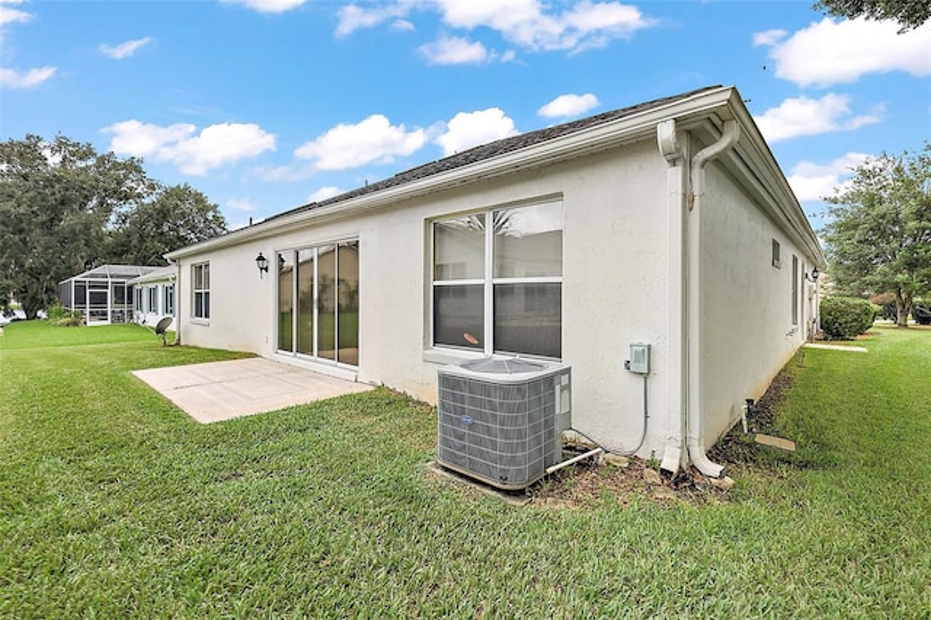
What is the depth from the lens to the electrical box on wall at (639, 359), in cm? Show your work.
Opposite edges: (638, 342), (638, 374)
Real size across the view ≈ 27.1 cm
Size in the image = 374 − 342 = 32 px
Focal length ≈ 430 px
Distance from the camera = focal length × real size / size in the image = 430 × 27.1 / 32 = 364.2 cm
